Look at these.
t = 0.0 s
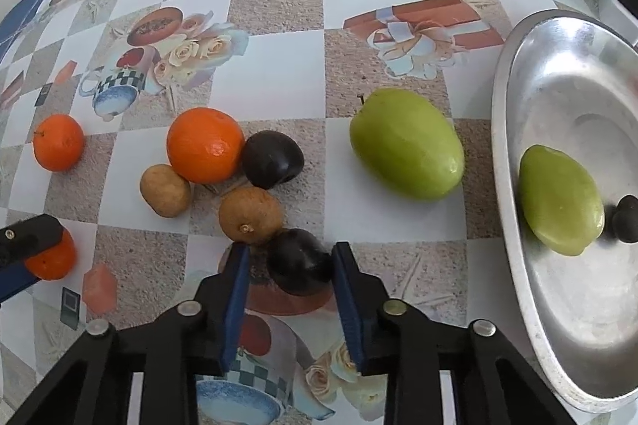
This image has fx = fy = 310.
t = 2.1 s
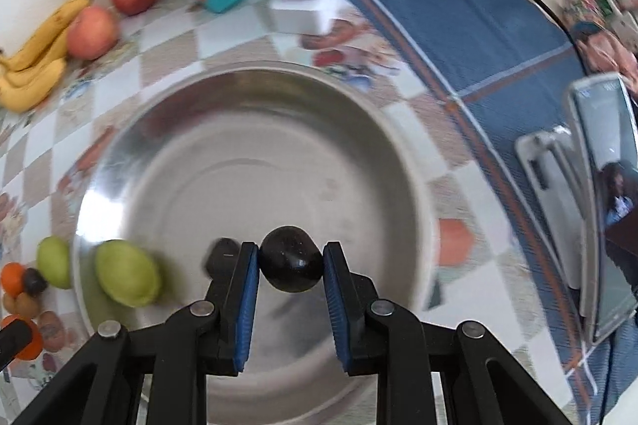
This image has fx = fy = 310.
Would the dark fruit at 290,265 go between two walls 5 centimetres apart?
yes
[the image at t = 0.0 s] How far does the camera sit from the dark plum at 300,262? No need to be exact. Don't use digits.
eleven centimetres
